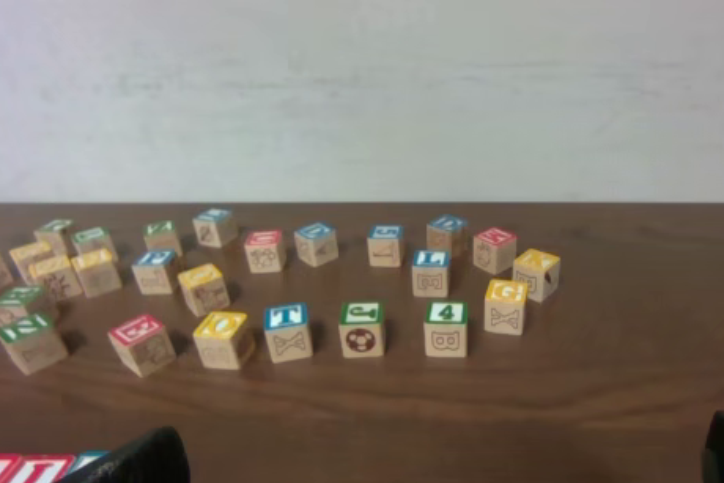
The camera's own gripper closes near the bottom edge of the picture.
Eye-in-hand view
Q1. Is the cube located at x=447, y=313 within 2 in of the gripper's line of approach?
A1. no

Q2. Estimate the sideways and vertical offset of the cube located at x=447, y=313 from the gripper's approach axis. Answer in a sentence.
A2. The alignment correction needed for the cube located at x=447, y=313 in the gripper's own frame is 0.3 in to the right and 4.1 in down.

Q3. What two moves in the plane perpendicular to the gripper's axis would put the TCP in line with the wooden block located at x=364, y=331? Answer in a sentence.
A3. The in-plane displacement from the gripper axis to the wooden block located at x=364, y=331 amounts to 2.0 in to the left and 4.5 in down.

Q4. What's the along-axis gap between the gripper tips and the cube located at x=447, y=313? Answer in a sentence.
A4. The approach depth from the fingertips to the cube located at x=447, y=313 is about 10.1 in.

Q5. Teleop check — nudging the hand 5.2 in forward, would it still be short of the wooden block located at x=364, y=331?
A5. yes

